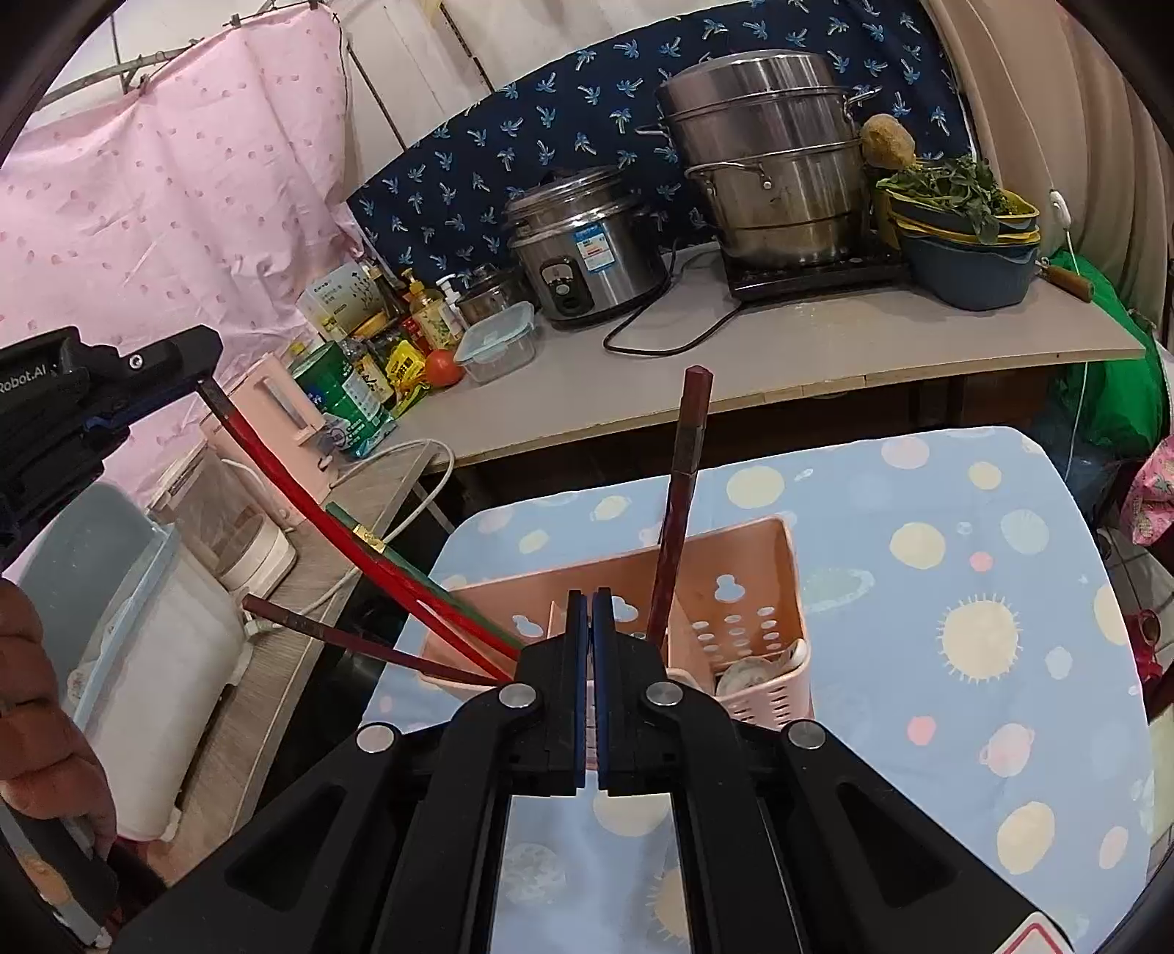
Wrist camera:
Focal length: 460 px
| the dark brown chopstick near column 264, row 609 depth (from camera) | 15.5 cm. |
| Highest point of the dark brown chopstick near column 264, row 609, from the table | 23.4 cm. |
